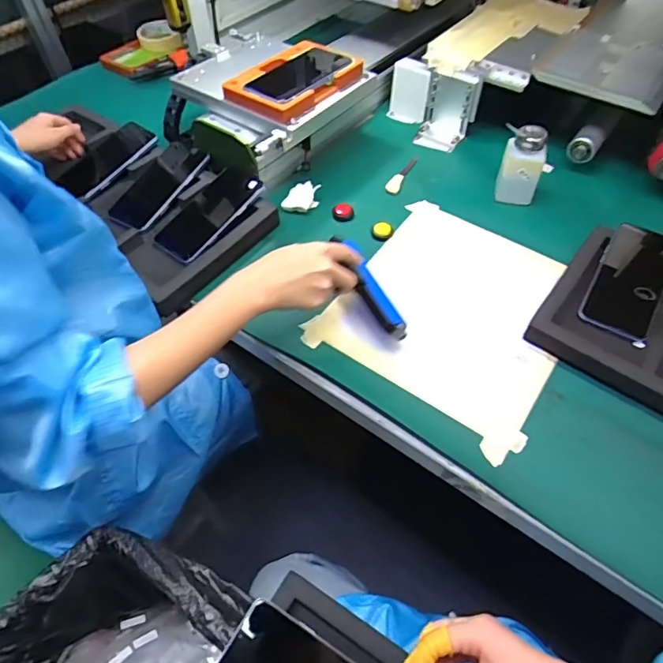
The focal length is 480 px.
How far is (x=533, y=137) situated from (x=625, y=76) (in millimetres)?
355

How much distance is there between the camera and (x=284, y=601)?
491 millimetres

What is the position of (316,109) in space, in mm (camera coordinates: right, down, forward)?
(-21, -320, 697)

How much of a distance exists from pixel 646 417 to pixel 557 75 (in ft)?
1.847

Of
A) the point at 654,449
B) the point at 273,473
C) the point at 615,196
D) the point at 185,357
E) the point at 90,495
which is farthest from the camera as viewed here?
the point at 273,473

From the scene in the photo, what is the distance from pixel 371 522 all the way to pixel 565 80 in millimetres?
957

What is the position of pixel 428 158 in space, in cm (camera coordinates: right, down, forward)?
(16.3, -29.1, 81.3)

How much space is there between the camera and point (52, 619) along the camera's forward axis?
54.2 centimetres

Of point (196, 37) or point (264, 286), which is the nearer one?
point (264, 286)

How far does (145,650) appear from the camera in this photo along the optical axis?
64.1 centimetres

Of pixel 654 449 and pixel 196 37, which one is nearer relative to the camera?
pixel 654 449

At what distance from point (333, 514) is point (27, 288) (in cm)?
97.4

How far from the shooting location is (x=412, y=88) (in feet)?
2.845

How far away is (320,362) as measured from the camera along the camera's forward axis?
55.9cm

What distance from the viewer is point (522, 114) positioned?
2.615 feet

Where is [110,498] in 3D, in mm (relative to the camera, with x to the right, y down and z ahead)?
(-267, 202, 584)

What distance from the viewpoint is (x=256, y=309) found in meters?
0.471

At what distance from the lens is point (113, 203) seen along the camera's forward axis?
0.734 metres

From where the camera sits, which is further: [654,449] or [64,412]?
[654,449]

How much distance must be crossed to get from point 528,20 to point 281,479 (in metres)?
1.096

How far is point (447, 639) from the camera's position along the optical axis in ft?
1.216

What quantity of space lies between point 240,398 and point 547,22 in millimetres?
885

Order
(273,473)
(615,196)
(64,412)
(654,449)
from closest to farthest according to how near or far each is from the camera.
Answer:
1. (64,412)
2. (654,449)
3. (615,196)
4. (273,473)
